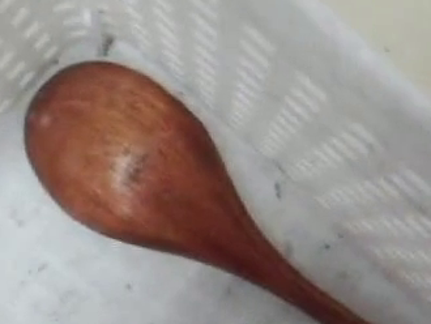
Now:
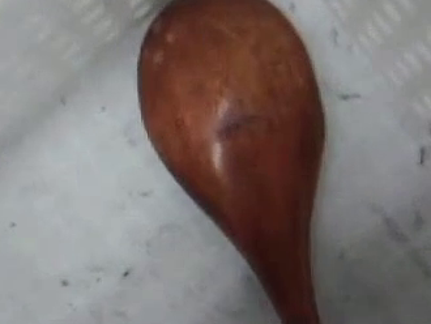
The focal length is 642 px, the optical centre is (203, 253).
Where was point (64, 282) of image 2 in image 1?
out of view
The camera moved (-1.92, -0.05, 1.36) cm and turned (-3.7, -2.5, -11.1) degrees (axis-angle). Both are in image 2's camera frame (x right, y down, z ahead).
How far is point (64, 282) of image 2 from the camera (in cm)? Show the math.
Match in image 1: out of view, so can't triangulate
Estimated depth ≈ 15.9 cm
